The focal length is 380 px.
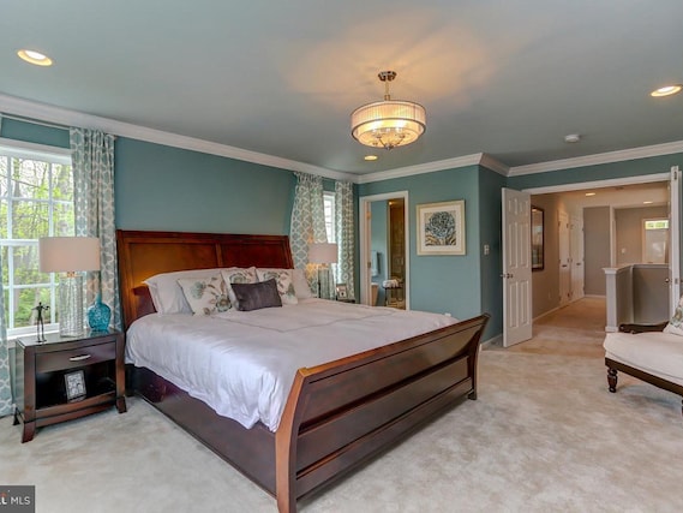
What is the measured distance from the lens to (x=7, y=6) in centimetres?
186

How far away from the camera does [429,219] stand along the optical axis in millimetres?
5304

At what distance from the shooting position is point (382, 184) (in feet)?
19.3

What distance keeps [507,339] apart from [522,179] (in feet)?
7.61

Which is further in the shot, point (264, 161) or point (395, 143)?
point (264, 161)

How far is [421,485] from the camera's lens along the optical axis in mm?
2085

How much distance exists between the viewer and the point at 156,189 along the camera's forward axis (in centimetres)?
386

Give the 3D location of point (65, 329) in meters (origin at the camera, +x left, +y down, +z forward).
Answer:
(2.22, 0.59, 3.00)

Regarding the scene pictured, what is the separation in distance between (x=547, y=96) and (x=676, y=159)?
8.83ft

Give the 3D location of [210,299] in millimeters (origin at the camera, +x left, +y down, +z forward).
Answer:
(1190, 393, 3415)

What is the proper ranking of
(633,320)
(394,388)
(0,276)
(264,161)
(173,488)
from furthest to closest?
(633,320) → (264,161) → (0,276) → (394,388) → (173,488)

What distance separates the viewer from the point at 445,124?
363cm

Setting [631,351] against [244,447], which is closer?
[244,447]

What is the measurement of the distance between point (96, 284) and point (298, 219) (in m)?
2.50

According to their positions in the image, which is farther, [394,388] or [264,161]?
[264,161]

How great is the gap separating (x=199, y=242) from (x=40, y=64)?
80.8 inches

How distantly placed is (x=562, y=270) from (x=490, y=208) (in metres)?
4.52

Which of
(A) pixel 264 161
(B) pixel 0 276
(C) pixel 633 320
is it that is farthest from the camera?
(C) pixel 633 320

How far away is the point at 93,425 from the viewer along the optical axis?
2.80 metres

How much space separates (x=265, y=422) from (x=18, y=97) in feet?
10.4

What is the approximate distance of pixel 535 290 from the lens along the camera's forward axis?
7.09m

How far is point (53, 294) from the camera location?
3301mm

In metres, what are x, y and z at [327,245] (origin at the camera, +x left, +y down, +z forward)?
(0.19, -0.14, 4.95)
